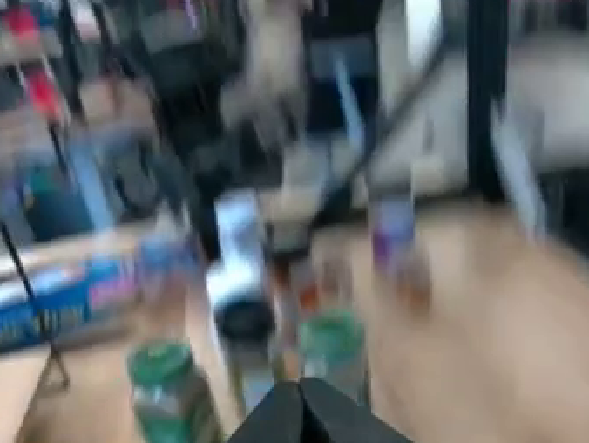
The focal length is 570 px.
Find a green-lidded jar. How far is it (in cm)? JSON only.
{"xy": [173, 405], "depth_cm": 36.7}
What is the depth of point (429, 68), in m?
0.687
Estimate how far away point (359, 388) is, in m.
0.369
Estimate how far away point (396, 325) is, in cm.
53.3
